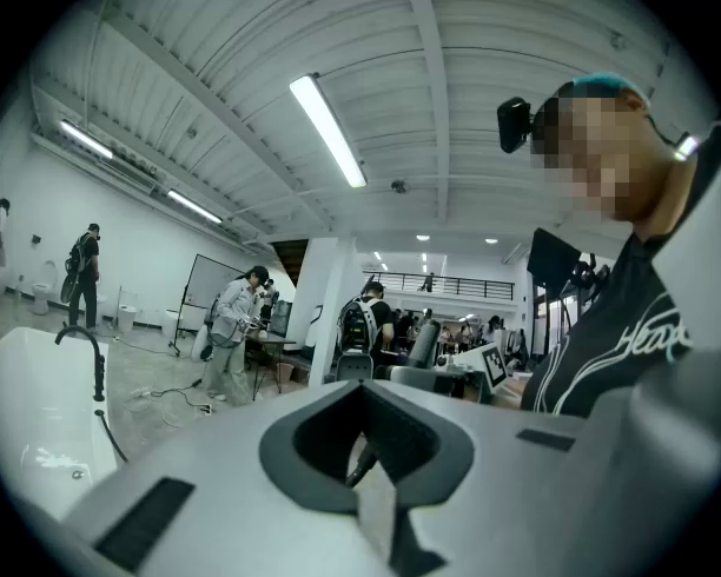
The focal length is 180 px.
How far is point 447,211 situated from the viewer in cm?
205.0

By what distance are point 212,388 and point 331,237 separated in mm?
2748

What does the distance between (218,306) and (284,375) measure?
1.573 metres

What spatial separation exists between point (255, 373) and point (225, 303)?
5.209 ft

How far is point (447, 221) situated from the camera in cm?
228.1

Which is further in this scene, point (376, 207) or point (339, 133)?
point (376, 207)

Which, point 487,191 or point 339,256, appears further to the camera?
point 339,256

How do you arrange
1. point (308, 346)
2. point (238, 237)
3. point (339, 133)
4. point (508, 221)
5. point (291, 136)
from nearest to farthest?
1. point (339, 133)
2. point (291, 136)
3. point (508, 221)
4. point (308, 346)
5. point (238, 237)

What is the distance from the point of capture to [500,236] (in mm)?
2042

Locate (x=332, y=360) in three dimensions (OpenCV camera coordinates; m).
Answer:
(-0.412, 1.077, 2.501)

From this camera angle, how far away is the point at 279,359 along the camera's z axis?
8.266 ft

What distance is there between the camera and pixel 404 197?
2.129m

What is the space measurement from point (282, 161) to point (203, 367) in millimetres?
2875

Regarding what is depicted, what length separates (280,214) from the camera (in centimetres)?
299.5

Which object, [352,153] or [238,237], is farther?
[238,237]

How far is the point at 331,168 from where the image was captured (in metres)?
1.844

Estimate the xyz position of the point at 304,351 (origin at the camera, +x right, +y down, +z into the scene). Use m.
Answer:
(-1.007, 1.130, 3.003)

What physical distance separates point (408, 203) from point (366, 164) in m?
0.790

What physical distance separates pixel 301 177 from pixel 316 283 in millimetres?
1733

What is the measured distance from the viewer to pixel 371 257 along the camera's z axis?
151.47 inches

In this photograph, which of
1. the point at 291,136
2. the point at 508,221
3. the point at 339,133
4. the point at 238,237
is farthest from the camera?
the point at 238,237

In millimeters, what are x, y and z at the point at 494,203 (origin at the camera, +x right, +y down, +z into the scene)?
(1660, -1081, 1803)

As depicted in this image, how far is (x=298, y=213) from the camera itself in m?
2.880
